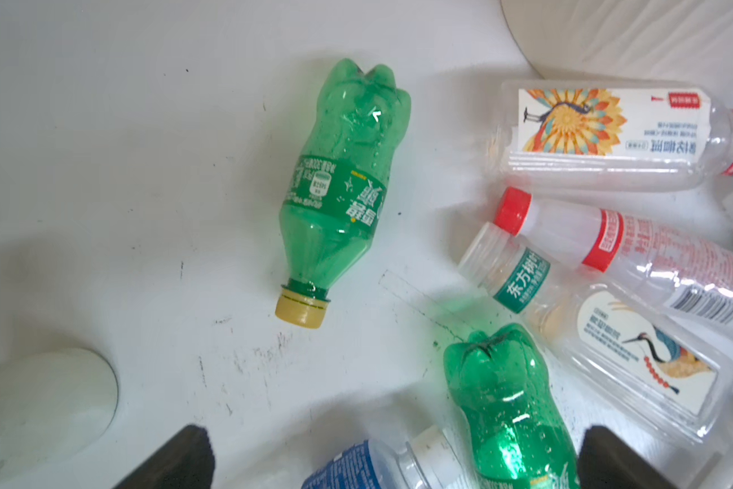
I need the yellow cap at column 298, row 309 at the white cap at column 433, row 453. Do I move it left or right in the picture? Right.
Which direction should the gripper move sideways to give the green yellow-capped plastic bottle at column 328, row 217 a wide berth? Right.
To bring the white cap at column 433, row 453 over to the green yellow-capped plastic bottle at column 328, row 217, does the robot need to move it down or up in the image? Up.
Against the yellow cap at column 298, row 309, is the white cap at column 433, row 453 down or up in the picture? Down.
